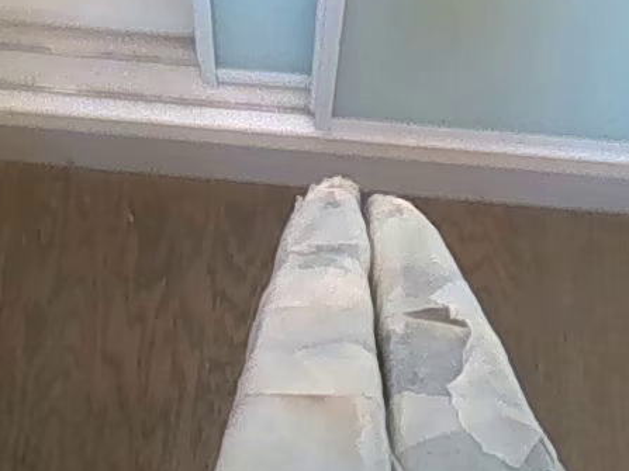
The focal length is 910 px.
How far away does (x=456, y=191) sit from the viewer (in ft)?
2.740

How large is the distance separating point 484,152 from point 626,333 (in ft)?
0.671

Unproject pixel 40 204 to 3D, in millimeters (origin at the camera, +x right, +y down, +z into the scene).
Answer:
(-251, -28, 813)

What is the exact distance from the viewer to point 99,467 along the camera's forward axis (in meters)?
0.710

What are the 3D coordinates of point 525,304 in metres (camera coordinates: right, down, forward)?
(0.186, 0.062, 0.806)

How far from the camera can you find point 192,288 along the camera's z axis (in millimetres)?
787

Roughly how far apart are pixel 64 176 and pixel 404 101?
12.62 inches

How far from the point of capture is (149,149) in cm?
80.7

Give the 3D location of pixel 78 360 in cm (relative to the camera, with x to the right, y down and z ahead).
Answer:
(-20.0, 10.6, 74.9)

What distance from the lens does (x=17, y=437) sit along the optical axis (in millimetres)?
715

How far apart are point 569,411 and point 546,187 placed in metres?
0.201

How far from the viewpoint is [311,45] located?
0.747 meters

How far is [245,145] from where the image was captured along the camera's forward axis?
2.613 ft

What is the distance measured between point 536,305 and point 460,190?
125mm

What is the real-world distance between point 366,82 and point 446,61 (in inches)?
2.56

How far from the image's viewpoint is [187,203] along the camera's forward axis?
0.824 meters

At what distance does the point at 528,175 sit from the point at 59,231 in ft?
1.381

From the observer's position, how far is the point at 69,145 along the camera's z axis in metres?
0.809
